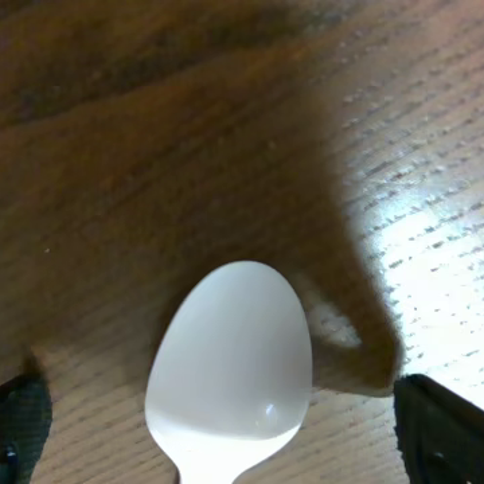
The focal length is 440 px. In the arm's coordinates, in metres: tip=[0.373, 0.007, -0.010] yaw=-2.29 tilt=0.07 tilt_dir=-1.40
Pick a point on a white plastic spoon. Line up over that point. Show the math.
White plastic spoon: at (230, 363)
Going straight down, the gripper lands at: (211, 396)
Error right in the image ≈ 0.004 m
Error up in the image ≈ 0.011 m
Image right, in the arm's axes = (cos(yaw), sin(yaw)) = (cos(-2.29), sin(-2.29)) = (-0.659, -0.752)
Image up, in the arm's axes = (-sin(yaw), cos(yaw)) = (0.752, -0.659)
Move = error right × image right + error up × image up = 0.004 × (-0.659, -0.752) + 0.011 × (0.752, -0.659) = (0.006, -0.010) m
Target = tip + move = (0.373, 0.007) + (0.006, -0.010) = (0.379, -0.003) m
Length of the move = √(0.006² + (-0.010)²) = 0.012 m
Lined up before the move (within 0.02 m)? 0.012 < 0.02, so yes
